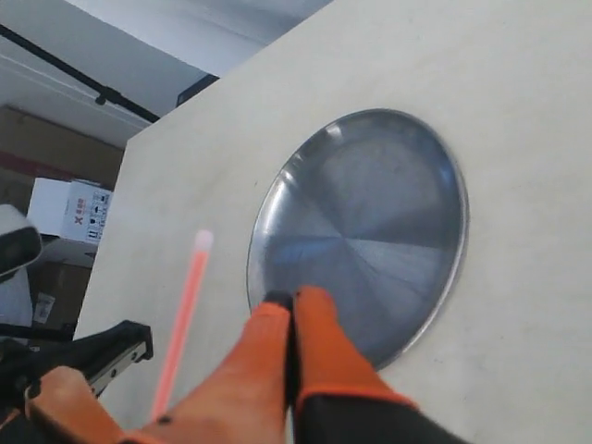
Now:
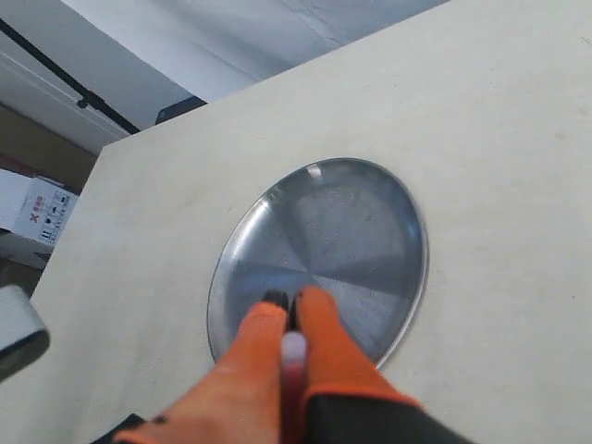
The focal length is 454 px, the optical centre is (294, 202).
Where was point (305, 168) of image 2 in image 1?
[324, 129]
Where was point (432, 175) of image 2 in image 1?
[461, 113]
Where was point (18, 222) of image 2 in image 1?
[64, 227]
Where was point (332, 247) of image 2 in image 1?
[363, 207]
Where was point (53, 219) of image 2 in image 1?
[97, 219]
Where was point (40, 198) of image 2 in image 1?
[81, 200]
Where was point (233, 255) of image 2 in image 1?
[265, 230]
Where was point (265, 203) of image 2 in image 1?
[288, 174]
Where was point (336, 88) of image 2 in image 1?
[345, 37]
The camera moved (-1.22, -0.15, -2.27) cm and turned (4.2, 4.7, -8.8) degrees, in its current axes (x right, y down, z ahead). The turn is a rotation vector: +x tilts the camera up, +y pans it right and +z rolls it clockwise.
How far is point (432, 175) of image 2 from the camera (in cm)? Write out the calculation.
Match in image 1: (461, 113)
Lens distortion: small
Corrected for the turn = (461, 113) rotated by (-4.2, -4.7, 8.8) degrees = (427, 172)
Disparity in x = 427 − 432 = -5 px, too small to triangulate
Depth by eye ≈ 44.1 cm
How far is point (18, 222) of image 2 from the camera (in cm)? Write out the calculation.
Match in image 1: (64, 227)
Lens distortion: small
Corrected for the turn = (64, 227) rotated by (-4.2, -4.7, 8.8) degrees = (10, 222)
Disparity in x = 10 − 18 = -8 px, too small to triangulate
Depth by eye ≈ 163.2 cm
